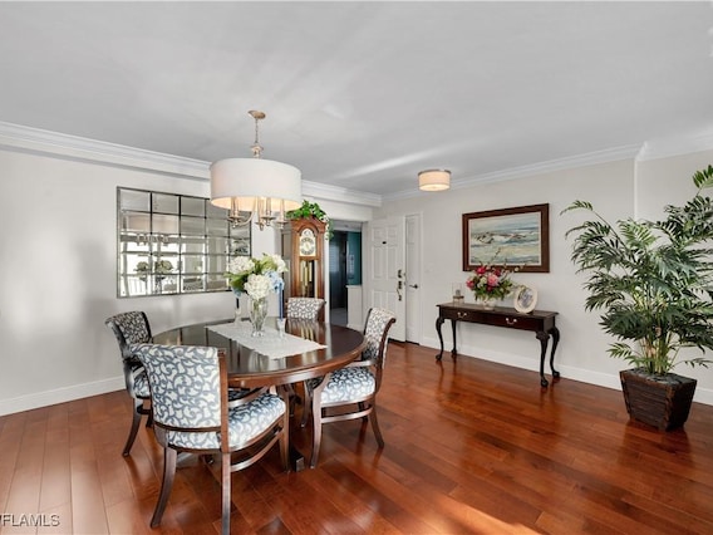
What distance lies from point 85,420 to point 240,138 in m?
2.63

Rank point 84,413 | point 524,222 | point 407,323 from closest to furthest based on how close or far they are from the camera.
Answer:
point 84,413, point 524,222, point 407,323

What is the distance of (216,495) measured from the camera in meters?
1.97

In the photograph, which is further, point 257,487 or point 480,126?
point 480,126

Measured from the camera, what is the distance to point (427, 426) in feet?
8.89

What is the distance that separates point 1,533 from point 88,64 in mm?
2400

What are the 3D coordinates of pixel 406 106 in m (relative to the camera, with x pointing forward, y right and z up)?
(2.46, 0.36, 1.13)

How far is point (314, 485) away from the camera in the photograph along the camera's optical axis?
203cm

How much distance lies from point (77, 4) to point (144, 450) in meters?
2.54

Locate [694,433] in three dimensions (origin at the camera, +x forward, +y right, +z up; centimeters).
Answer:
(249, 253, -124)

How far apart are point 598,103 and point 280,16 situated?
7.16 feet

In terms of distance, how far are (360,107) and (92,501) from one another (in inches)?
112

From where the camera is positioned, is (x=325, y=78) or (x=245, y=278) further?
(x=245, y=278)

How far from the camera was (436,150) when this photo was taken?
135 inches

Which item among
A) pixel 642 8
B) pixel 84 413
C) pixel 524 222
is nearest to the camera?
pixel 642 8

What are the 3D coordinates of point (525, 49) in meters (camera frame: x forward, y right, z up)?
(1.78, 0.88, 1.13)

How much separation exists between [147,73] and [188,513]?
241 centimetres

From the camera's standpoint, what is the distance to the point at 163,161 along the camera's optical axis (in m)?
3.61

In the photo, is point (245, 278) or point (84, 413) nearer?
point (245, 278)

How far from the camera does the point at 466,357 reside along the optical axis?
181 inches

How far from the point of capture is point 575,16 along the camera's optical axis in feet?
5.03

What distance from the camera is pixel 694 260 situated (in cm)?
250

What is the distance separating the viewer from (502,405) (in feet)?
10.1
